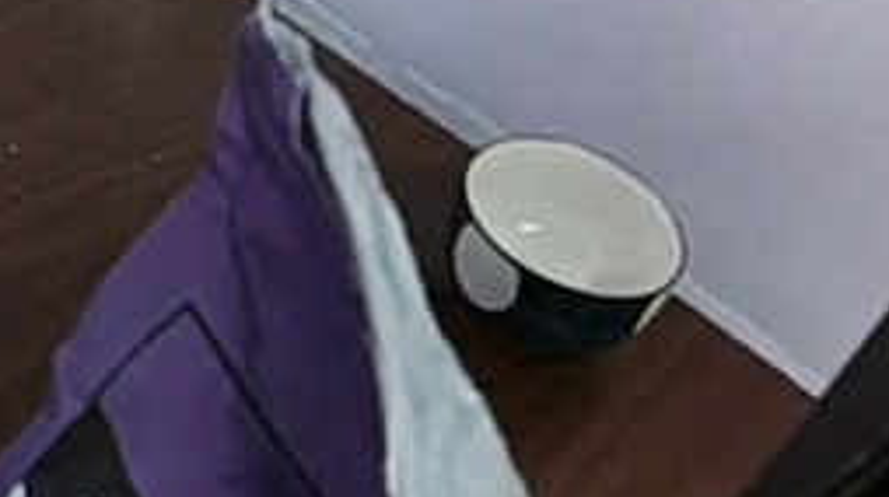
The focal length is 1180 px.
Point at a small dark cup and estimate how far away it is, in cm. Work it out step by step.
Location: (565, 211)
Endpoints: (463, 178), (651, 312)
Size in the image = sqrt((651 - 463)**2 + (312 - 178)**2) = 231 px
True size ~ 10.8 cm
Distance = focal length * true size / size in the image = 1180 * 10.8 / 231 = 55.2 cm
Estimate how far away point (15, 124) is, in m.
0.555
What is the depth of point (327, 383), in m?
0.129
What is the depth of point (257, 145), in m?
0.139
